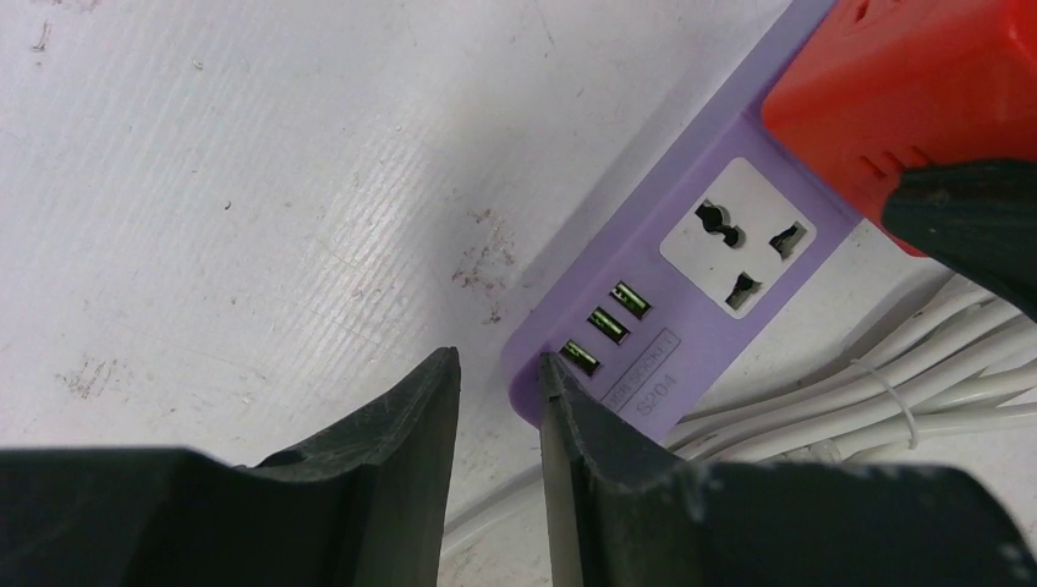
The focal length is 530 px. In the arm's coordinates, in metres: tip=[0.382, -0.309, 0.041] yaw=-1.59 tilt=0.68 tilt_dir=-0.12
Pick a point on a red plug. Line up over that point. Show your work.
Red plug: at (905, 92)
Where the gripper would land: (494, 331)
Offset right in the picture ≈ 0.069 m
Offset up in the picture ≈ 0.063 m
Picture right, in the arm's axes = (cos(yaw), sin(yaw)) = (cos(-1.59), sin(-1.59)) = (-0.019, -1.000)
Picture up, in the arm's axes = (-sin(yaw), cos(yaw)) = (1.000, -0.019)
Move = offset right × picture right + offset up × picture up = 0.069 × (-0.019, -1.000) + 0.063 × (1.000, -0.019) = (0.062, -0.070) m
Target = tip + move = (0.382, -0.309) + (0.062, -0.070) = (0.444, -0.379) m
Distance to move = √(0.062² + (-0.070)²) = 0.094 m
Already lined up (within 0.02 m)? 0.094 ≥ 0.02, so no
